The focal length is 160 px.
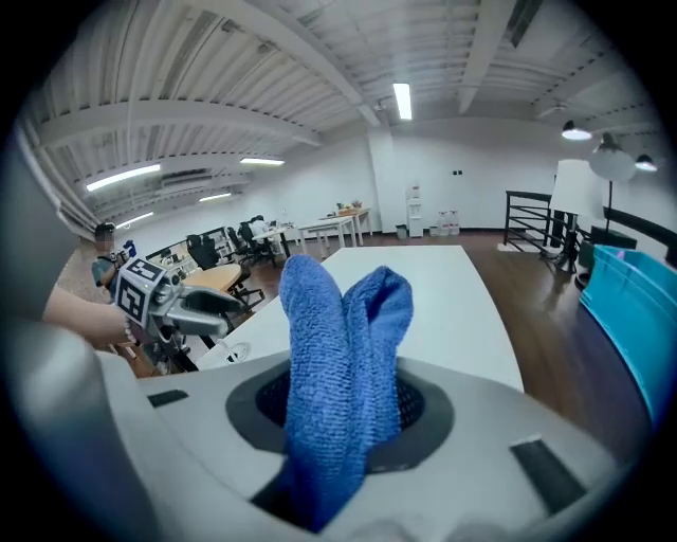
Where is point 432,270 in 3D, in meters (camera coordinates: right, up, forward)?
(0.287, -0.005, 0.456)

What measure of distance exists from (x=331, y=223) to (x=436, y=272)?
6.362ft

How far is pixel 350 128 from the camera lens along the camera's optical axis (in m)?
2.973

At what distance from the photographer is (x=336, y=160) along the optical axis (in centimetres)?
342.6

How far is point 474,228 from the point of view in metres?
2.712

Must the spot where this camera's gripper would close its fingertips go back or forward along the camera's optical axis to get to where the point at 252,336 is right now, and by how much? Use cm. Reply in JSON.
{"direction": "forward", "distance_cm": 23.4}

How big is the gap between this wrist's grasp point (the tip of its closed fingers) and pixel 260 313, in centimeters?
39.4

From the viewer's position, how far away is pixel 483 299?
287mm

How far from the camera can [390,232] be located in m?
3.546

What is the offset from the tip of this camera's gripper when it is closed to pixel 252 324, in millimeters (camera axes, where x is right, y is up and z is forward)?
(-228, -96, 277)

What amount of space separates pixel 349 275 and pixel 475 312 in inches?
14.73

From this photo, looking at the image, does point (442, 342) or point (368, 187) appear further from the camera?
point (368, 187)

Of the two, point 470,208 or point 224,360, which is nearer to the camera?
point 224,360

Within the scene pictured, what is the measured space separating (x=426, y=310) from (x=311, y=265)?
0.311 meters

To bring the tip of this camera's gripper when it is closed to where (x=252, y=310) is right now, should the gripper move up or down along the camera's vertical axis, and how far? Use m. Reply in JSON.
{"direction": "down", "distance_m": 0.491}

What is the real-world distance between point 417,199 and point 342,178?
1837 mm

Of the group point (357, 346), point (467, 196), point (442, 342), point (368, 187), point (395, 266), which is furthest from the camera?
point (368, 187)

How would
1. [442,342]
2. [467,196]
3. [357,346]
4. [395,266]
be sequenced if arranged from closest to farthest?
1. [357,346]
2. [442,342]
3. [395,266]
4. [467,196]

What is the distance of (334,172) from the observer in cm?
356.5

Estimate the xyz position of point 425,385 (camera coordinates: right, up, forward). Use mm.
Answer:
(38, -52, 56)

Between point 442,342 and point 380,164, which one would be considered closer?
point 442,342

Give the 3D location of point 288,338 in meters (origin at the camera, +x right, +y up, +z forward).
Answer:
(-0.112, -0.151, 0.321)

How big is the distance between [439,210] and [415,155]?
4.086 feet

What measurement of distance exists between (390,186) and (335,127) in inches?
79.07

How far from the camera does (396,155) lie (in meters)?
2.825

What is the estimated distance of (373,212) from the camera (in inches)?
143.54

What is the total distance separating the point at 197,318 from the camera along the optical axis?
177mm
